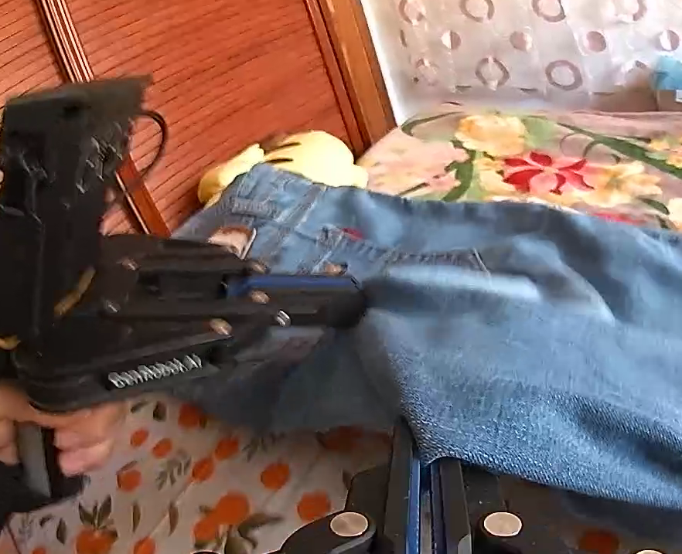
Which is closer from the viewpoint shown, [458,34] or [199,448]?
[199,448]

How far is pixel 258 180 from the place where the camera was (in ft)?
1.45

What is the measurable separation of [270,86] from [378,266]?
923mm

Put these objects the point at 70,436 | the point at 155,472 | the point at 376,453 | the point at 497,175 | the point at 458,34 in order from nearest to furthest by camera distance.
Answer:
the point at 70,436 < the point at 376,453 < the point at 155,472 < the point at 497,175 < the point at 458,34

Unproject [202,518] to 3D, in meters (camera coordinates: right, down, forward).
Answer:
(-0.093, 0.149, 0.268)

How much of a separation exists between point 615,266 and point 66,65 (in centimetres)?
93.3

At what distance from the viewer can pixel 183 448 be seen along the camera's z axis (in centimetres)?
32.3

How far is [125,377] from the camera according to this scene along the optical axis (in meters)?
0.14

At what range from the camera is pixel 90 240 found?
0.546 ft

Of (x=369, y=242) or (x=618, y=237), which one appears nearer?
(x=618, y=237)

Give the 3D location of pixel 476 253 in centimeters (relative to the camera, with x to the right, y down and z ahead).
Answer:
(9.4, -1.7, 32.5)

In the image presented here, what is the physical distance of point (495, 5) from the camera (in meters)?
1.69

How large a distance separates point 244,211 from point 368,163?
2.642 ft

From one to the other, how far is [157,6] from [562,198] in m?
0.94

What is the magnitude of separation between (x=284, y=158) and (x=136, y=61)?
388 millimetres

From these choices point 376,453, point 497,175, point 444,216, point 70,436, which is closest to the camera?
point 70,436

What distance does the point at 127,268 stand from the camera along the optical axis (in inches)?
7.84

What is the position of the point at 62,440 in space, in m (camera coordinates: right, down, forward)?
(-0.137, 0.074, 0.192)

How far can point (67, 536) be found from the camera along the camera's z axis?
0.29 metres

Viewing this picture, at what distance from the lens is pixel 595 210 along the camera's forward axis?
0.81 metres

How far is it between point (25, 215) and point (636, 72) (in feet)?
6.61

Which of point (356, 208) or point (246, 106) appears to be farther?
point (246, 106)

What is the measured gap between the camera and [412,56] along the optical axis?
208.6 centimetres
